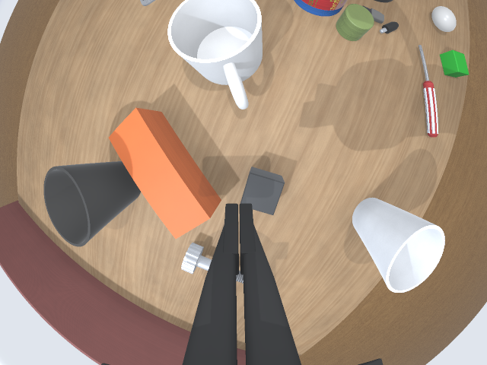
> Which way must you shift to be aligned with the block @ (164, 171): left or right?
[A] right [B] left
B
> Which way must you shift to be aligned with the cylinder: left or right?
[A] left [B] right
B
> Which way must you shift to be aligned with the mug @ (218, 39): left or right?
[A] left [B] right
A
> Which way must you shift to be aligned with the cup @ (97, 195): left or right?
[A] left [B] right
A
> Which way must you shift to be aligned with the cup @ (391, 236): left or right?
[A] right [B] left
A
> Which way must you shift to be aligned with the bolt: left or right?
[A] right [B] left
B
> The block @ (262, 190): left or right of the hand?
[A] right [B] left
A
